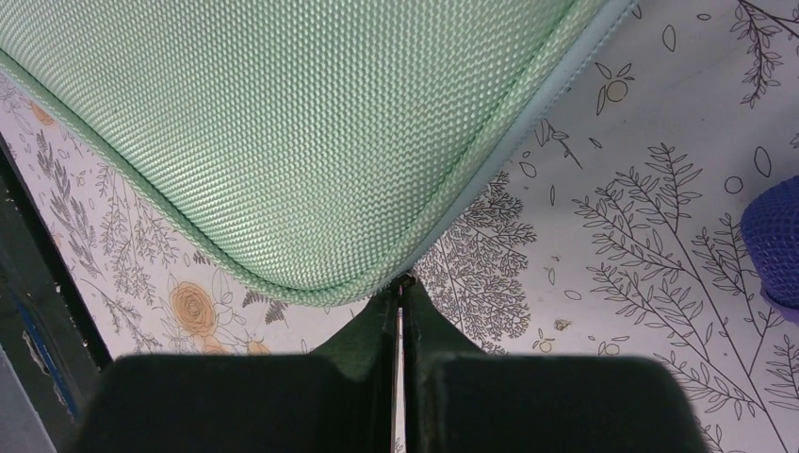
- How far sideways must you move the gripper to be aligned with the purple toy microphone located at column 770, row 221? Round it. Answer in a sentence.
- Laterally, the purple toy microphone located at column 770, row 221 lies away from the gripper tips by 4 in right.
